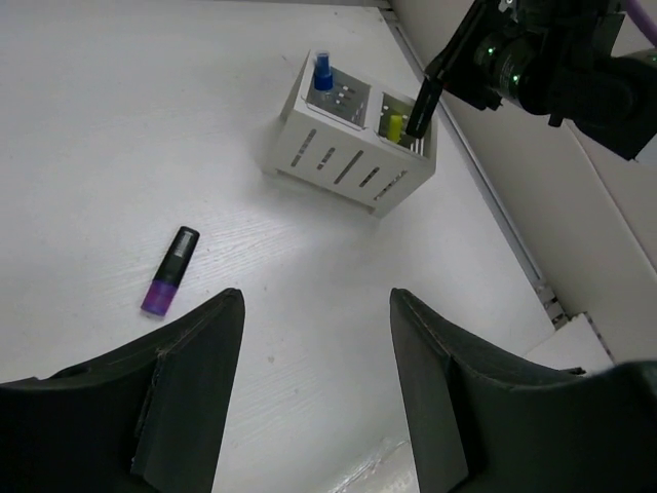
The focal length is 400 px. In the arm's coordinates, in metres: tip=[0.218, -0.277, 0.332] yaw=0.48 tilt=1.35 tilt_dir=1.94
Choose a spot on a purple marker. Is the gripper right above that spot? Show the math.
Purple marker: pixel (170, 269)
Spot straight below the gripper: (202, 387)
Gap right in the picture ≈ -0.050 m
Gap up in the picture ≈ 0.118 m
Picture right, in the arm's axes = (cos(yaw), sin(yaw)) = (cos(0.48), sin(0.48)) = (0.887, 0.462)
Picture up, in the arm's axes = (-sin(yaw), cos(yaw)) = (-0.462, 0.887)
Move = gap right × picture right + gap up × picture up = -0.050 × (0.887, 0.462) + 0.118 × (-0.462, 0.887) = (-0.099, 0.082) m
New position = tip + move = (0.218, -0.277) + (-0.099, 0.082) = (0.119, -0.195) m
Length of the move = √((-0.099)² + 0.082²) = 0.129 m
Lined up (within 0.02 m)? 0.129 ≥ 0.02, so no
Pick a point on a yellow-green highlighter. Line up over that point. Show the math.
Yellow-green highlighter: pixel (391, 124)
Spot straight below the gripper: (202, 387)
Gap right in the picture ≈ 0.182 m
Gap up in the picture ≈ 0.318 m
Picture right, in the arm's axes = (cos(yaw), sin(yaw)) = (cos(0.48), sin(0.48)) = (0.887, 0.462)
Picture up, in the arm's axes = (-sin(yaw), cos(yaw)) = (-0.462, 0.887)
Move = gap right × picture right + gap up × picture up = 0.182 × (0.887, 0.462) + 0.318 × (-0.462, 0.887) = (0.015, 0.366) m
New position = tip + move = (0.218, -0.277) + (0.015, 0.366) = (0.233, 0.089) m
Length of the move = √(0.015² + 0.366²) = 0.366 m
Lined up before the move (within 0.02 m)? 0.366 ≥ 0.02, so no
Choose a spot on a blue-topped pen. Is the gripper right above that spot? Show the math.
Blue-topped pen: pixel (323, 72)
Spot straight below the gripper: (202, 387)
Gap right in the picture ≈ 0.078 m
Gap up in the picture ≈ 0.343 m
Picture right, in the arm's axes = (cos(yaw), sin(yaw)) = (cos(0.48), sin(0.48)) = (0.887, 0.462)
Picture up, in the arm's axes = (-sin(yaw), cos(yaw)) = (-0.462, 0.887)
Move = gap right × picture right + gap up × picture up = 0.078 × (0.887, 0.462) + 0.343 × (-0.462, 0.887) = (-0.089, 0.340) m
New position = tip + move = (0.218, -0.277) + (-0.089, 0.340) = (0.129, 0.063) m
Length of the move = √((-0.089)² + 0.340²) = 0.351 m
Lined up (within 0.02 m)? 0.351 ≥ 0.02, so no
